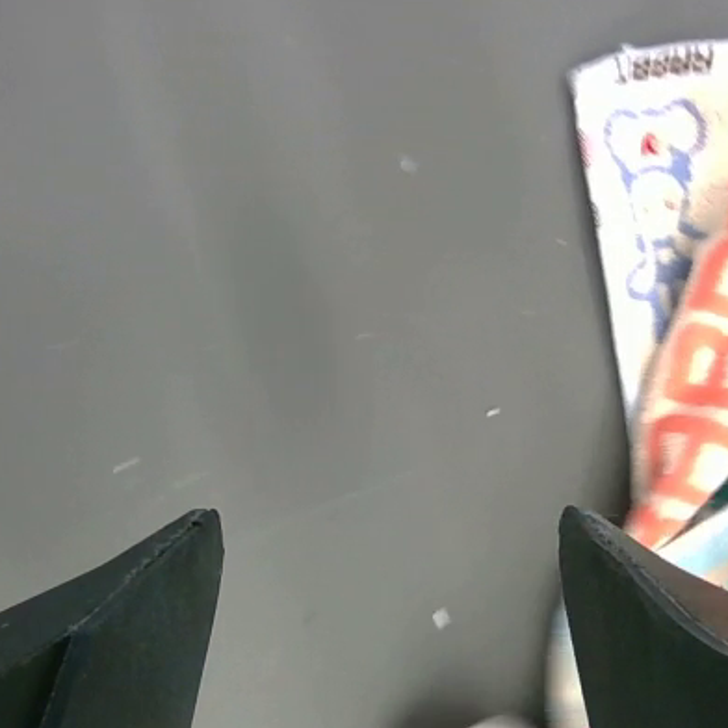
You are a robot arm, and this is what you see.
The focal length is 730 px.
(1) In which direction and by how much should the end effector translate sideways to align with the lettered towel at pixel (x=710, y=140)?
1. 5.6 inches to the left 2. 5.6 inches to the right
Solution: 2. 5.6 inches to the right
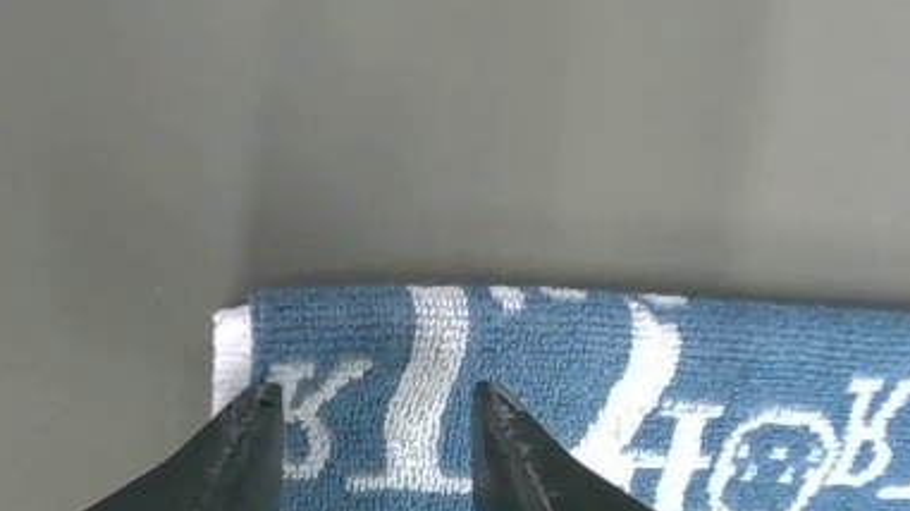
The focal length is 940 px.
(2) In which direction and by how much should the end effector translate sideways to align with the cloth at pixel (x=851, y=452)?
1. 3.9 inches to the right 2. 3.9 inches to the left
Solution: 1. 3.9 inches to the right
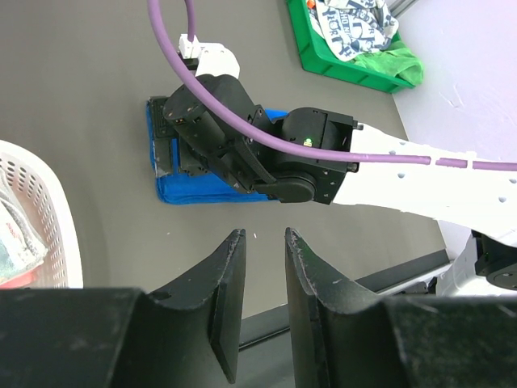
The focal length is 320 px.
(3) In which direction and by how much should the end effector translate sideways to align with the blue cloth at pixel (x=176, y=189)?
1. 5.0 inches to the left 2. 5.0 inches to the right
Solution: 1. 5.0 inches to the left
